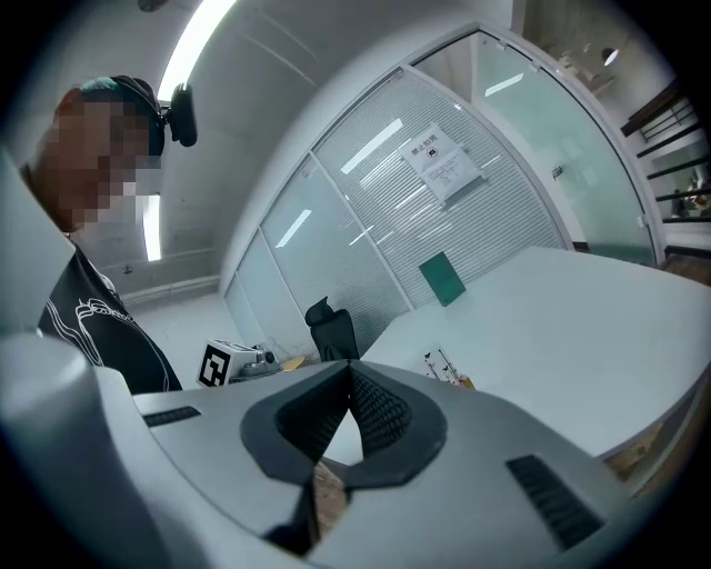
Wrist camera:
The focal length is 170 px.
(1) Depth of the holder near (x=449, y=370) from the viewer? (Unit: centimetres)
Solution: The distance from the camera to the holder near (x=449, y=370) is 25cm.
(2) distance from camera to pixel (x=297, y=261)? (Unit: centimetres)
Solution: Along the camera's viewing axis, pixel (x=297, y=261) is 173cm out.
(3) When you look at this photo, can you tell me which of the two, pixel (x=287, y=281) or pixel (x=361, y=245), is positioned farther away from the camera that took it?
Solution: Of pixel (x=287, y=281) and pixel (x=361, y=245), the one sitting further away is pixel (x=287, y=281).
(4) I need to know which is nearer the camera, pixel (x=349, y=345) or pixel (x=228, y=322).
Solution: Comparing how far pixel (x=349, y=345) and pixel (x=228, y=322) are from the camera, the nearer is pixel (x=349, y=345).
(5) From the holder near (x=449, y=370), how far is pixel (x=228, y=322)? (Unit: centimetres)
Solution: The actual distance between the holder near (x=449, y=370) and pixel (x=228, y=322) is close to 416cm.
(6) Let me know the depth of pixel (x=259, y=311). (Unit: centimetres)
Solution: By my estimate, pixel (x=259, y=311) is 240cm from the camera.
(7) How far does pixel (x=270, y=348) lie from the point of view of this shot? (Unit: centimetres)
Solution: From the viewpoint of this photo, pixel (x=270, y=348) is 247cm away.
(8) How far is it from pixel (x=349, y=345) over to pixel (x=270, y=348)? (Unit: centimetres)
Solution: The distance from pixel (x=349, y=345) to pixel (x=270, y=348) is 195cm.
